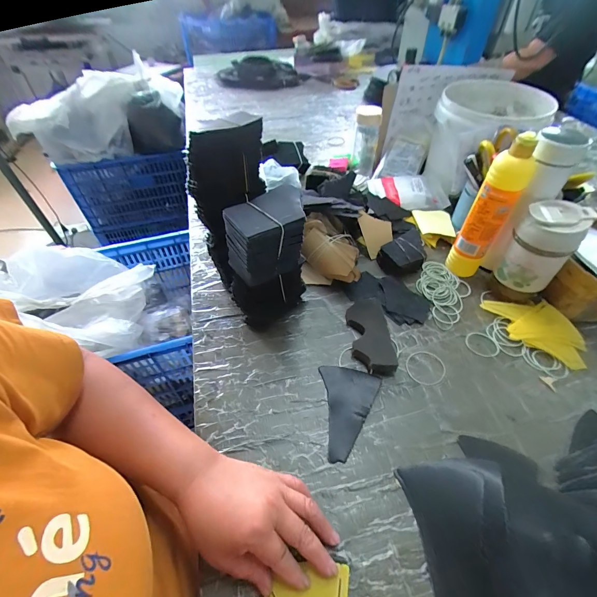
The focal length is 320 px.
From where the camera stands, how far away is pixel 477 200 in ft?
1.571

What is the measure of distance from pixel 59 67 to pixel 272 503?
2.839 metres

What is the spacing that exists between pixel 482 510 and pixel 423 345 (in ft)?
0.705

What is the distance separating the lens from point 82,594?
18.3 cm

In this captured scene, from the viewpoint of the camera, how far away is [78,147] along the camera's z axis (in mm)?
1106

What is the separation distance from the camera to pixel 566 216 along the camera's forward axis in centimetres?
43.3

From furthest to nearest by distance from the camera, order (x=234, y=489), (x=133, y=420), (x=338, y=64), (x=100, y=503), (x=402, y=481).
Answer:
(x=338, y=64)
(x=402, y=481)
(x=133, y=420)
(x=234, y=489)
(x=100, y=503)

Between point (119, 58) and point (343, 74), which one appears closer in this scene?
point (343, 74)

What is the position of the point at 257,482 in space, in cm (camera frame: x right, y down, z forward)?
(-3.9, 17.6, 30.3)

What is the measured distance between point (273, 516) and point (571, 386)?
427 mm

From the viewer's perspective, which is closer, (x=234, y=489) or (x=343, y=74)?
(x=234, y=489)

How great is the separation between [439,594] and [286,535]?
0.153 metres

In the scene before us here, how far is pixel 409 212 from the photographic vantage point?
0.688 m

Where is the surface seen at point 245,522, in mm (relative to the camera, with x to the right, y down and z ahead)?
(-46, 194, 274)

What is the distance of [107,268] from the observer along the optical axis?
771mm

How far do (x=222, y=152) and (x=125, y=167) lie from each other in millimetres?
1055

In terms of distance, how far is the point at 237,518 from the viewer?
27.5cm

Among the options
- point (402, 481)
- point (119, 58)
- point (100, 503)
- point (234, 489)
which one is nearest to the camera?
point (100, 503)

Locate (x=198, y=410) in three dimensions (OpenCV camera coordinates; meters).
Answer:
(-0.128, 0.144, 0.406)

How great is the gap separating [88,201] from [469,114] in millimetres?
1384

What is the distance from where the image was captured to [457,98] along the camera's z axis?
0.708 m

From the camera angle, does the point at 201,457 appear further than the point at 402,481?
No

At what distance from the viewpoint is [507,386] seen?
0.429 m
